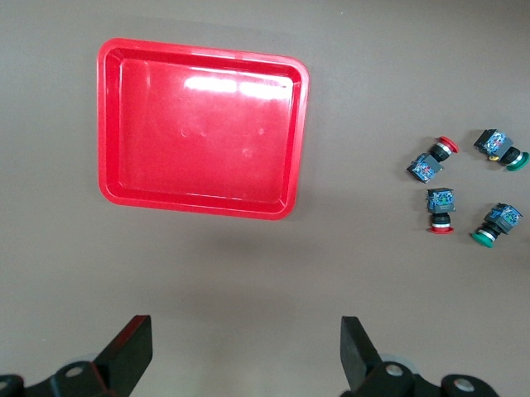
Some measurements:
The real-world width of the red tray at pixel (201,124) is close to 33.0 cm.
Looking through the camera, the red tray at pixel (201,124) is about 54.1 cm away.
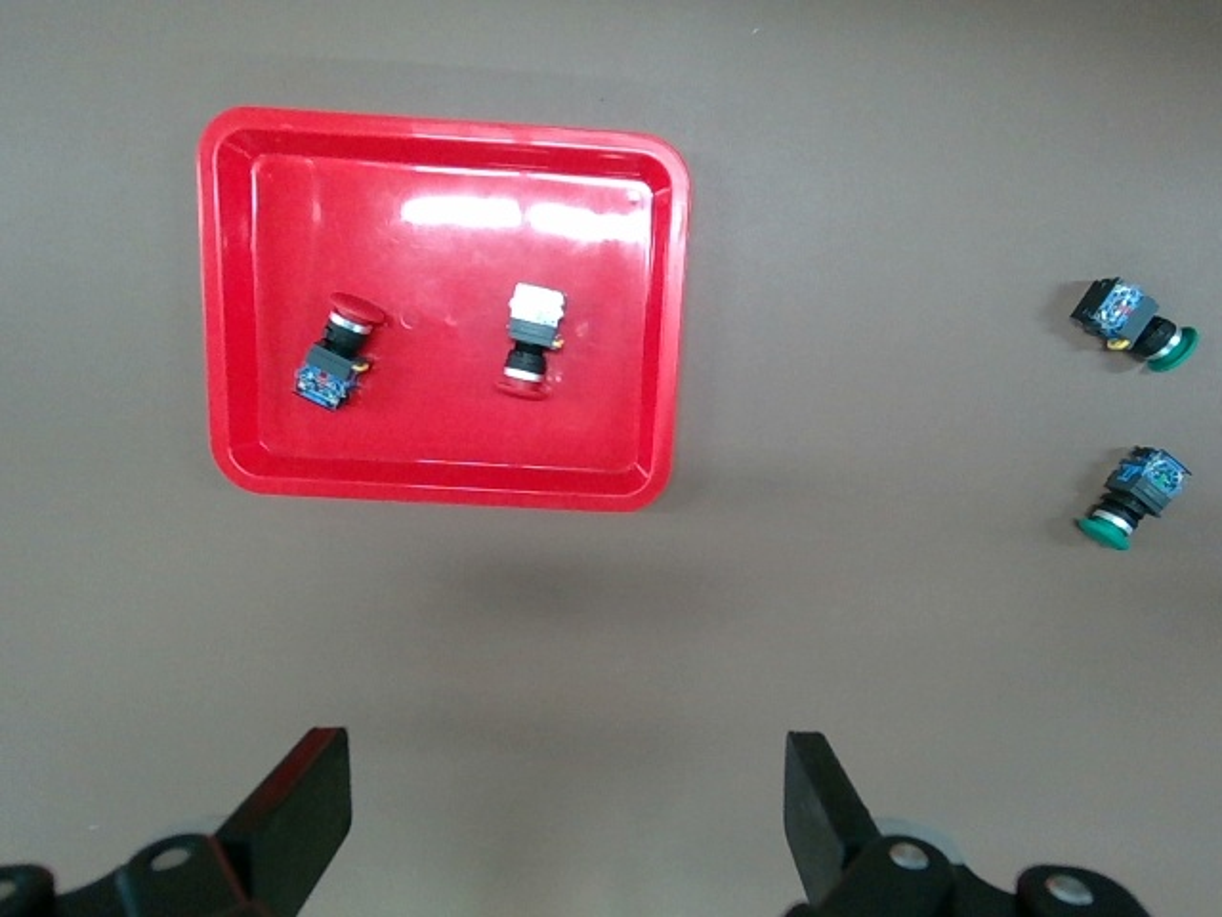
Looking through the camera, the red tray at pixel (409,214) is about 52.9 cm away.
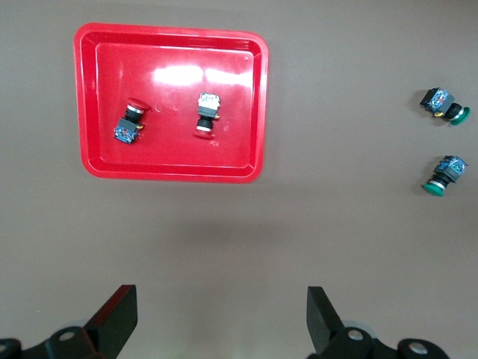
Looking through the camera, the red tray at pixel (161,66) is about 52.3 cm away.
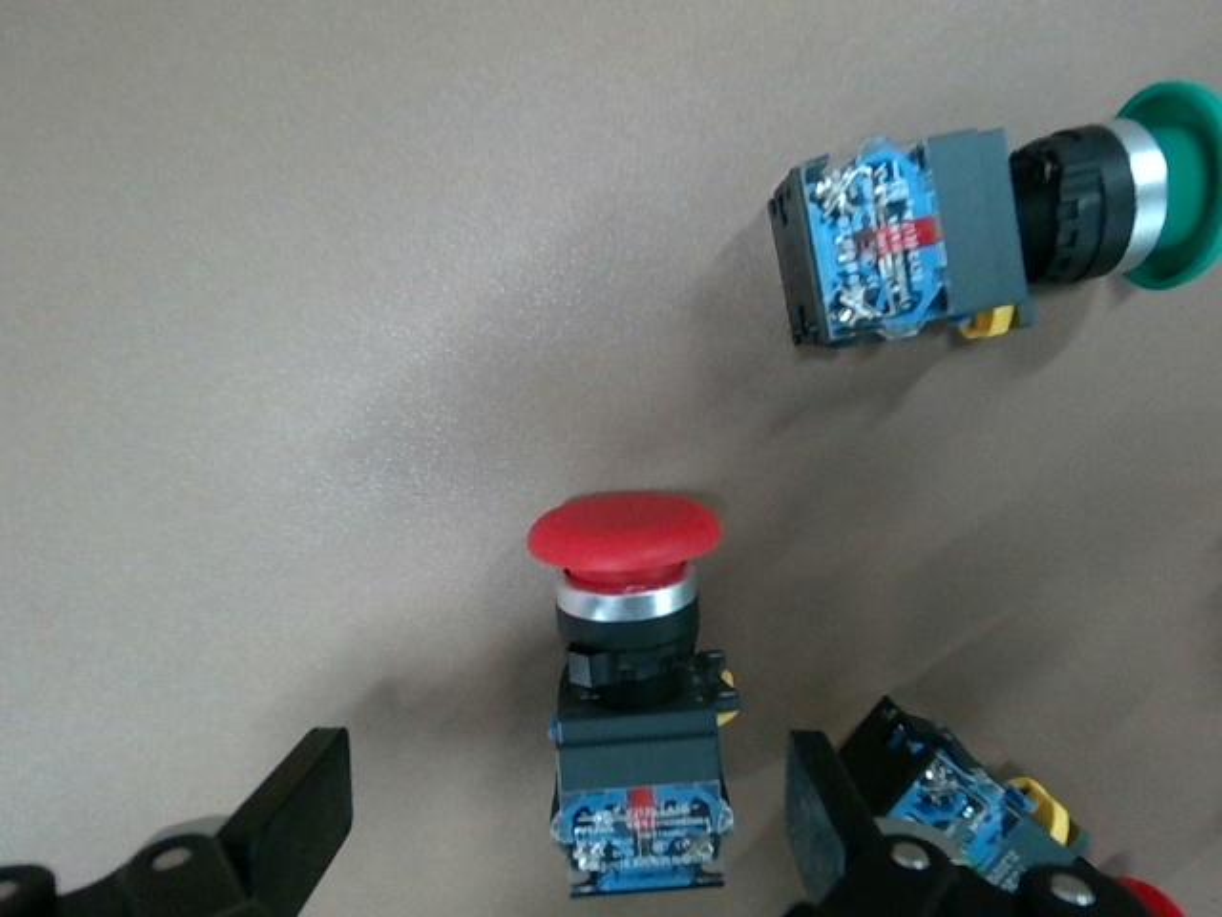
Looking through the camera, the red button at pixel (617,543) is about 13.6 cm away.
